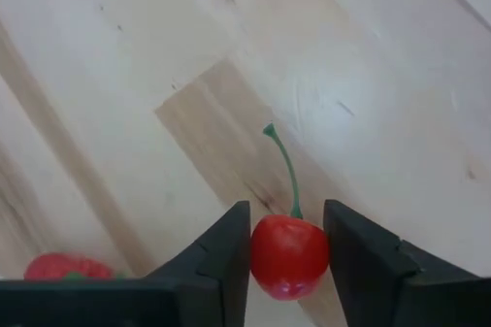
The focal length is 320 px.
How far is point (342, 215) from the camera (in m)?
0.09
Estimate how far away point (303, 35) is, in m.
0.13
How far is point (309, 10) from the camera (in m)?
0.14
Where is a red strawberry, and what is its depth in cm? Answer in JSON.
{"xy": [52, 266], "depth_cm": 10.9}
